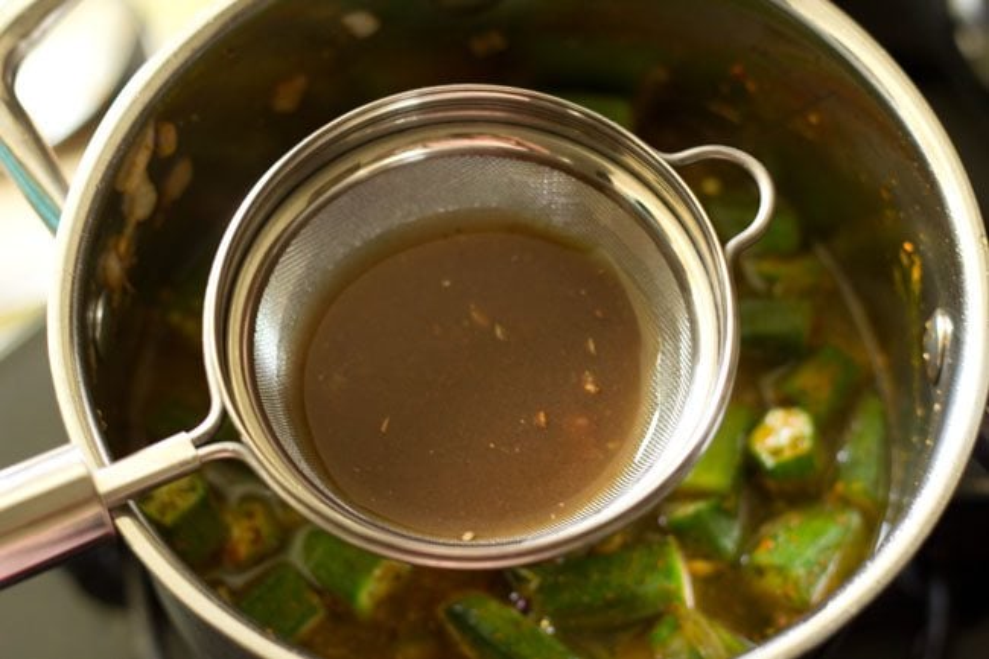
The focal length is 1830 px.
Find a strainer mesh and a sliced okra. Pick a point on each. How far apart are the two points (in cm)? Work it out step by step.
Strainer mesh: at (478, 194), depth ≈ 39.8 cm
Sliced okra: at (609, 585), depth ≈ 36.7 cm
Gap across the image ≈ 8.5 cm
Depth gap = 39.8 − 36.7 = 3.1 cm
Distance = √(gap across the image² + depth gap²) = √(8.5² + 3.1²) = 9.0 cm
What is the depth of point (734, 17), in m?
0.380
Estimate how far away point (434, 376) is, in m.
0.374
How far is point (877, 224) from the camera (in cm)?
38.8
